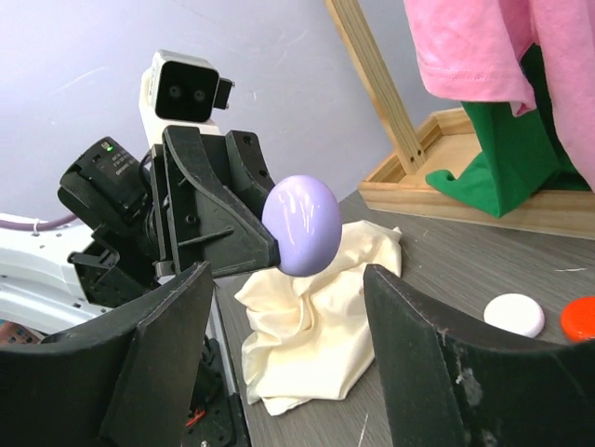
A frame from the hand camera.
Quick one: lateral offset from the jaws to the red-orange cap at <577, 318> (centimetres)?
right by 23.9 centimetres

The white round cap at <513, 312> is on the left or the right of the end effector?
right

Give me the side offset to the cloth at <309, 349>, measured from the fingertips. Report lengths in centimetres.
right by 2.1 centimetres

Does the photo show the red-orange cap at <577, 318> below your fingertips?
yes

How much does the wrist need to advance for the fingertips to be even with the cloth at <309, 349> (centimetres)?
8.0 centimetres

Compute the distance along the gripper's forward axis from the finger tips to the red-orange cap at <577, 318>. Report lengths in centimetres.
5.2 centimetres

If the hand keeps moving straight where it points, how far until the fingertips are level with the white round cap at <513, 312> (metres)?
0.073 metres

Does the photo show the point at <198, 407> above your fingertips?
no

